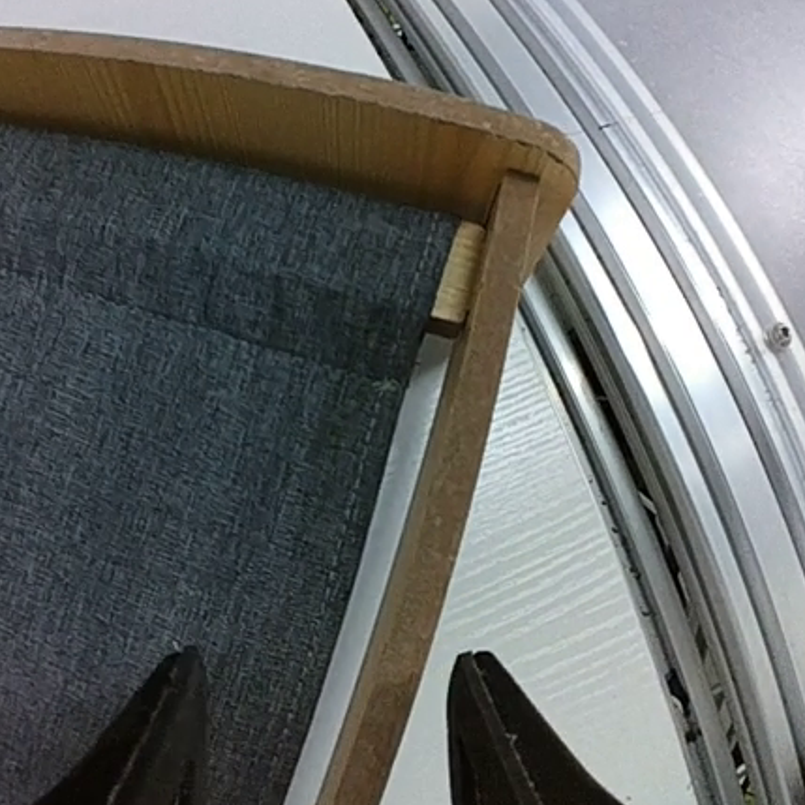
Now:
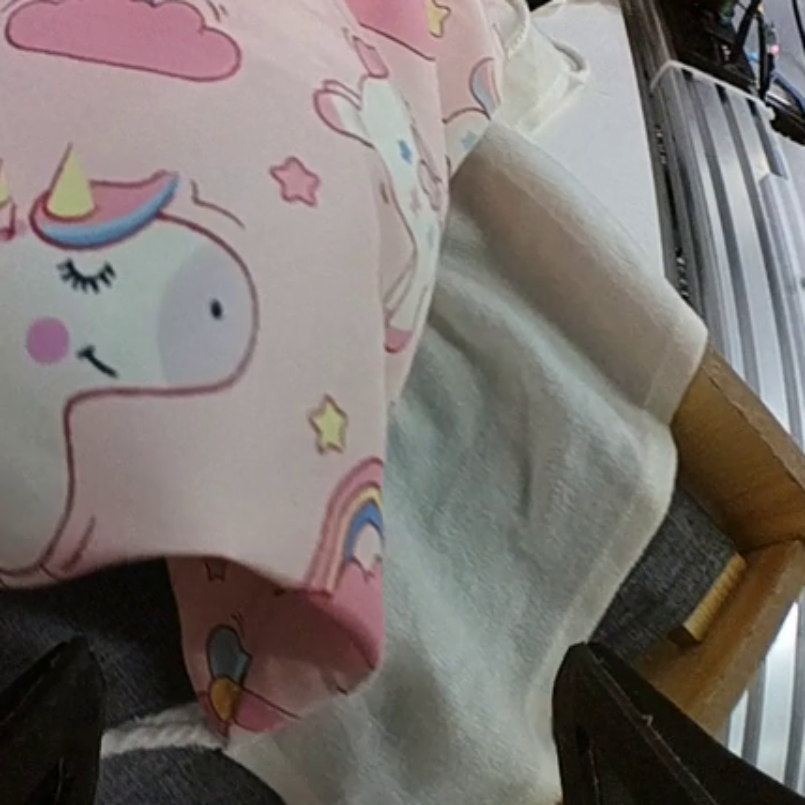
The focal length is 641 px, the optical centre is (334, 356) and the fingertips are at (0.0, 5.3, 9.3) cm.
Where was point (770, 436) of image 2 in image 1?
[383, 97]
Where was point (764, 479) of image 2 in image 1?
[422, 140]
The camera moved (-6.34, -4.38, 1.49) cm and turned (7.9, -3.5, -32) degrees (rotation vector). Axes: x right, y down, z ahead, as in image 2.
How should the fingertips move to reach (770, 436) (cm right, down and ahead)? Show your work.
In image 1: (383, 97)
Lens distortion: too large to triangulate
Depth by eye ~ 13.9 cm
Right of the camera ~ 11.3 cm
Down from the camera ~ 2.1 cm
Offset = (right, down, depth) - fingertips = (11.3, 2.1, 13.9) - (0.0, 5.3, 9.3) = (11.3, -3.2, 4.6) cm
Between the fingers? no
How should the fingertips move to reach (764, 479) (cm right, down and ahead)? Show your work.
In image 1: (422, 140)
Lens distortion: too large to triangulate
Depth by eye ~ 14.2 cm
Right of the camera ~ 11.5 cm
Down from the camera ~ 3.3 cm
Offset = (right, down, depth) - fingertips = (11.5, 3.3, 14.2) - (0.0, 5.3, 9.3) = (11.5, -2.0, 4.9) cm
Between the fingers? no
